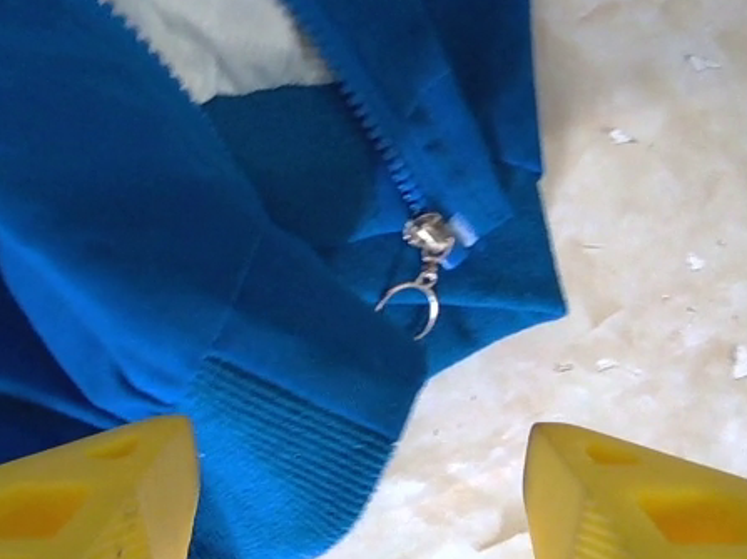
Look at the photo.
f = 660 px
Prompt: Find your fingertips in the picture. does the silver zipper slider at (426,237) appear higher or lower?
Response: higher

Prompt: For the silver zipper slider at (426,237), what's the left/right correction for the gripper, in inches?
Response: 0.7 right

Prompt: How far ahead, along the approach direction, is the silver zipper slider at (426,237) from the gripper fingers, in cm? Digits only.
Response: 9.1

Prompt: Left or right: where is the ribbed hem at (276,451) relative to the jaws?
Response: left

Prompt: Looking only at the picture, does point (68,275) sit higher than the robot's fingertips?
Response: yes

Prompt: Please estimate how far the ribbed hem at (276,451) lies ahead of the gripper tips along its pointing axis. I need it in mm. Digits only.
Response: 21

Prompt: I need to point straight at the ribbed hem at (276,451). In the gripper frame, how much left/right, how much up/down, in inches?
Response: 0.6 left, then 0.8 down

